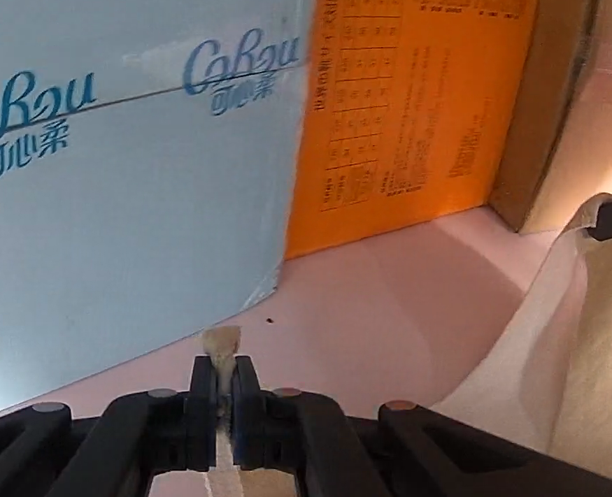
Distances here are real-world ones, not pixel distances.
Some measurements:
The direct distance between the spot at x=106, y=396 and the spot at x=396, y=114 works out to 22.3 centimeters.
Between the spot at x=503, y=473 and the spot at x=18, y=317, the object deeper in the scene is the spot at x=18, y=317.
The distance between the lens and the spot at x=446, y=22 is 27.9 centimeters.
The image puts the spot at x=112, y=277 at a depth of 20.7 centimeters.
